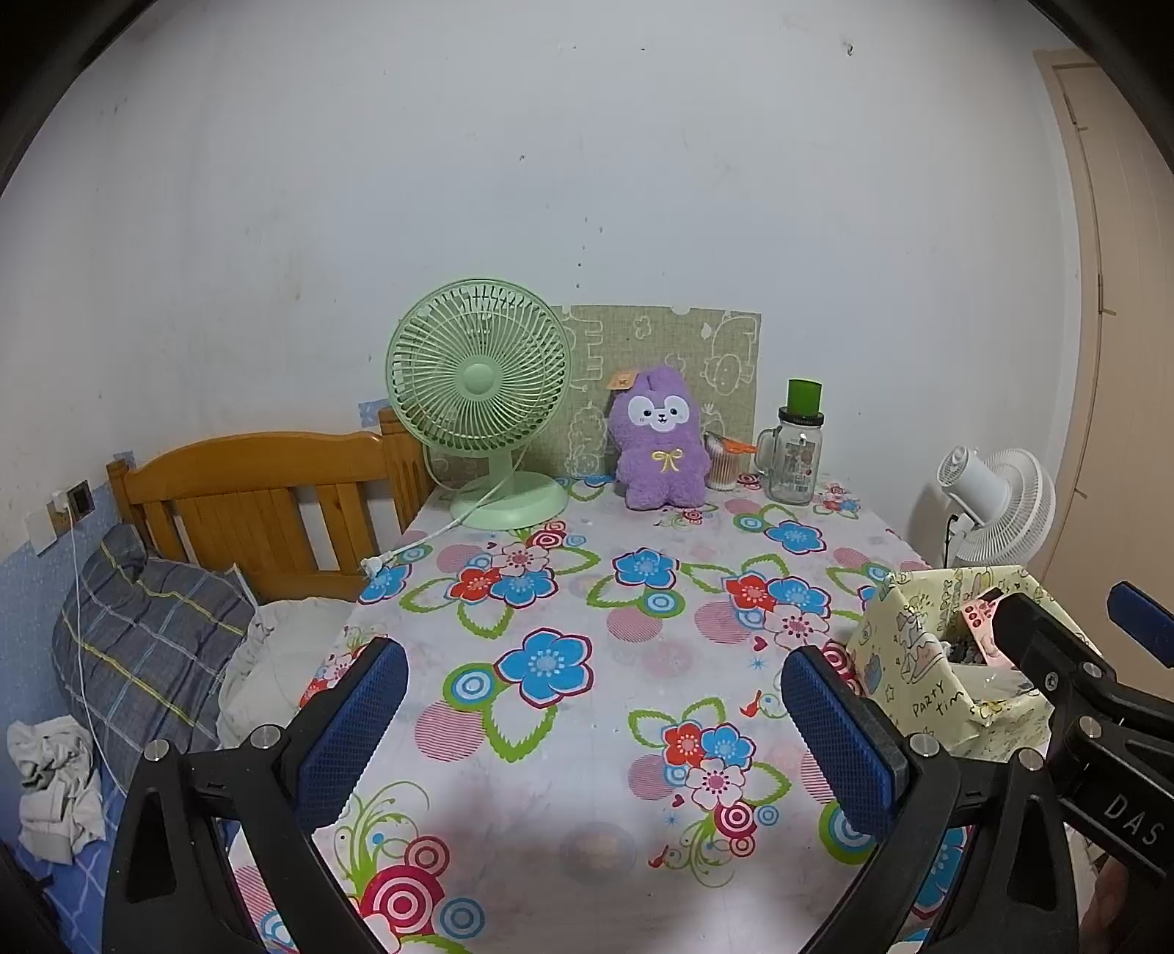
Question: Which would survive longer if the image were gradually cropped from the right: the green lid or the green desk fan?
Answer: the green desk fan

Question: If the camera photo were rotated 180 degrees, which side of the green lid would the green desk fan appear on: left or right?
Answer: right

